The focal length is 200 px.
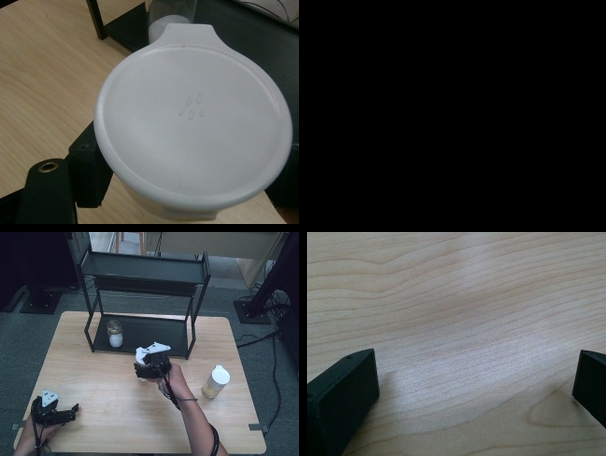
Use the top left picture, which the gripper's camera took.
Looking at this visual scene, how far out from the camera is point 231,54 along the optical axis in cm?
8.3

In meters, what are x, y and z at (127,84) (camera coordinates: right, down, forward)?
(-0.008, -0.011, 0.079)

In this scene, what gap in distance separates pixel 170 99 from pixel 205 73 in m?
0.02

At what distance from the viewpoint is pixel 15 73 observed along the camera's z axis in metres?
0.28

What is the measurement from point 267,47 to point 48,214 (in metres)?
0.32

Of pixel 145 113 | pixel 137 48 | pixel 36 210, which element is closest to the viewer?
pixel 36 210

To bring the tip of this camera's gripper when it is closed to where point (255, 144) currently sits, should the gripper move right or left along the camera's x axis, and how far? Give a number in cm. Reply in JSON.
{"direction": "right", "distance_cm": 1.8}

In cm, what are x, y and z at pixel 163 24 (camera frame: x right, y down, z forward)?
(1.7, -10.0, 23.1)

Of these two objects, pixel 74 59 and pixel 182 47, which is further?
pixel 74 59

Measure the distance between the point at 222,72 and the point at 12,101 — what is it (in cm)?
26.3

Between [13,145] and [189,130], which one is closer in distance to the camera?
[189,130]

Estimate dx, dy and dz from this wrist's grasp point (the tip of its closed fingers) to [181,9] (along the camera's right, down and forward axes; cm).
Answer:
(1.8, -11.5, 10.2)

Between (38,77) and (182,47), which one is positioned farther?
(38,77)

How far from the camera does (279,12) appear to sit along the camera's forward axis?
1.39 metres

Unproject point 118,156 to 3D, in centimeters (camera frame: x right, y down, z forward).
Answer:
(-1.0, 1.4, 6.5)

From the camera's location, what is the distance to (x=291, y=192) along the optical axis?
6.9 cm

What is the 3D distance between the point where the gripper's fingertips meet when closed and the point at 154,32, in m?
0.17

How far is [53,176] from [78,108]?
19.3 centimetres

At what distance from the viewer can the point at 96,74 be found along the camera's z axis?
0.28 m

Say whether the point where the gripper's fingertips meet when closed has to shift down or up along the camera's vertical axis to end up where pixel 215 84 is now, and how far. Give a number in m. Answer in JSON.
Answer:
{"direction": "up", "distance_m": 0.017}

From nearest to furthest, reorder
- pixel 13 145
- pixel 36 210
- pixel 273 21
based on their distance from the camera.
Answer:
pixel 36 210, pixel 13 145, pixel 273 21

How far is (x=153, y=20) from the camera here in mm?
235

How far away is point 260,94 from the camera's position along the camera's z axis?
2.88 inches

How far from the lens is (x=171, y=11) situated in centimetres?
21.5

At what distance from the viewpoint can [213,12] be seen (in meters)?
0.32

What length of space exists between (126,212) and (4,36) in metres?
0.32

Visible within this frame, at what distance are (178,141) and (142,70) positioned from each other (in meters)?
0.03
